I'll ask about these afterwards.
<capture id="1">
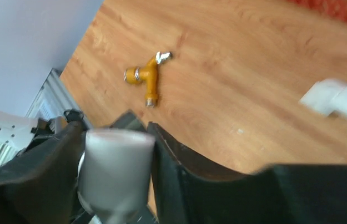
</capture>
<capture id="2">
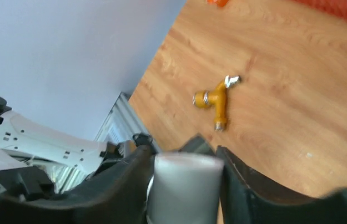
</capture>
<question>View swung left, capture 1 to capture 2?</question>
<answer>yes</answer>
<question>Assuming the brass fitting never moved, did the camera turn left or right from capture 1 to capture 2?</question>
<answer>left</answer>
